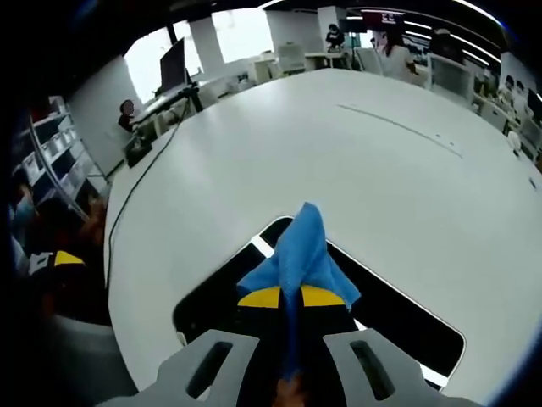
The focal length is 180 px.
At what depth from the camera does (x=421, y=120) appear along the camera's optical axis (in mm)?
283

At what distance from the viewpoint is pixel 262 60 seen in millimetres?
2922

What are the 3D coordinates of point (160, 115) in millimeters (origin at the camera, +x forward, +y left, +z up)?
(1617, 1496, 1131)

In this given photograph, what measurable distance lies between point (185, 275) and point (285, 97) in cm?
49.8

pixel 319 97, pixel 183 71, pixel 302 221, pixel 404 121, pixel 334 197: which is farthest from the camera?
pixel 183 71

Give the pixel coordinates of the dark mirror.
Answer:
(398, 318)

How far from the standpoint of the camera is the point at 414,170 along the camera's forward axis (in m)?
0.191

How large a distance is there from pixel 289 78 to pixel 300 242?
814 millimetres

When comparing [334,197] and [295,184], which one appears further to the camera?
[295,184]

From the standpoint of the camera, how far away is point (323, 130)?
11.08 inches

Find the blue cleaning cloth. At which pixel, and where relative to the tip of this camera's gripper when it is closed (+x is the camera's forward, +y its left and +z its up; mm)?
(301,254), offset (-11, -2, 24)

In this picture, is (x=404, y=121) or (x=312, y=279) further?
(x=404, y=121)

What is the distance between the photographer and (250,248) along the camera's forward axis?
15.8 centimetres

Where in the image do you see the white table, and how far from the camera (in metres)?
[254, 161], 0.253 metres

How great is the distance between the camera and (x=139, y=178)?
0.321 metres

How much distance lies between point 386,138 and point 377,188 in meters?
0.129

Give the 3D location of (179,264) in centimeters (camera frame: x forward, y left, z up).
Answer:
(16.3, 11.0, -6.2)

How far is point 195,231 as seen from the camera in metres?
0.189

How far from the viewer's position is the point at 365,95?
39.8 cm

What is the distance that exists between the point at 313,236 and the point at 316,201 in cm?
6.8
